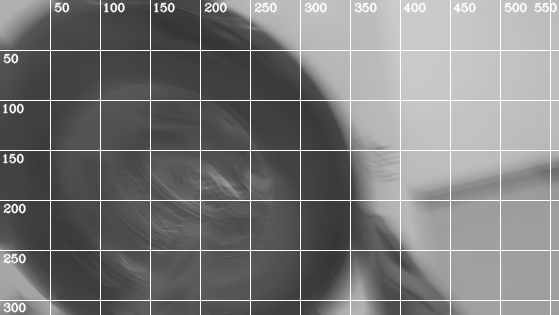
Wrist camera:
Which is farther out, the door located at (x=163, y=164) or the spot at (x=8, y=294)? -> The spot at (x=8, y=294)
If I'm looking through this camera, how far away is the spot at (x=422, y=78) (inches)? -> 40.1 inches
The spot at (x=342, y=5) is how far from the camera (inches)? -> 14.6 inches
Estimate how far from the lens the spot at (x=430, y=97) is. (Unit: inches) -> 40.7 inches
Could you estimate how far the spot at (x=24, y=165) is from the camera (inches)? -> 18.1 inches
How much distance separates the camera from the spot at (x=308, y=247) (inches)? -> 17.5 inches
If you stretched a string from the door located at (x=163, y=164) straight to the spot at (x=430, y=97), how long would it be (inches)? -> 31.9 inches
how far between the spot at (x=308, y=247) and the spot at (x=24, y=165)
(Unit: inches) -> 14.3 inches
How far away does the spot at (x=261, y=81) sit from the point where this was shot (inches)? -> 14.9 inches
